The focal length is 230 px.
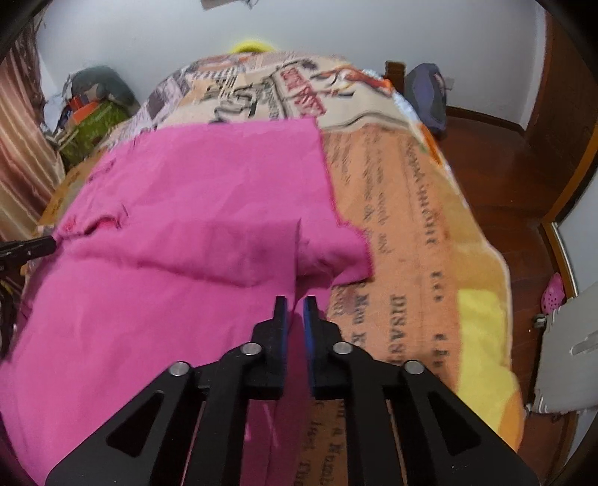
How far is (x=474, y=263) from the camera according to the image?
0.153 meters

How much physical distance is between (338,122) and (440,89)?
4.083 ft

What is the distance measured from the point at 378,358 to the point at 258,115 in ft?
1.084

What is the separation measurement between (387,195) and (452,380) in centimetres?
15.2

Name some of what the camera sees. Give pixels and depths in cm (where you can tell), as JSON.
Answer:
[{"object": "pink shoe", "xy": [552, 294]}, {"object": "pants", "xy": [179, 232], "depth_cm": 13.5}, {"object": "newspaper-print blanket", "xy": [404, 224], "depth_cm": 16.5}]

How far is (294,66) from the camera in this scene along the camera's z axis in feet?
1.283

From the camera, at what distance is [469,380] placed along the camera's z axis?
0.097 m

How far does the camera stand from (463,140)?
3.341 feet

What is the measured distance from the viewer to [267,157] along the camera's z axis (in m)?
0.213

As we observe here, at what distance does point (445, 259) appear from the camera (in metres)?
0.143

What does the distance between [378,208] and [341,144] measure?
91mm

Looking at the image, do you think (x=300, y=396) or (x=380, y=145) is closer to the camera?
(x=300, y=396)

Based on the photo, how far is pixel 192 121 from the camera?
0.289 metres

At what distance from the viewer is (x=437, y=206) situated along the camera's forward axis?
0.561ft

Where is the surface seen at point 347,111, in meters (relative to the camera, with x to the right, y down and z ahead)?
(0.072, -0.177, 0.258)

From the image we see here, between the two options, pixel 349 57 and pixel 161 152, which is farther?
pixel 349 57

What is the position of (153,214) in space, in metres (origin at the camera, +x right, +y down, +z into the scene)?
(-0.107, -0.026, 0.153)

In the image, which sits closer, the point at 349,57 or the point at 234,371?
the point at 234,371
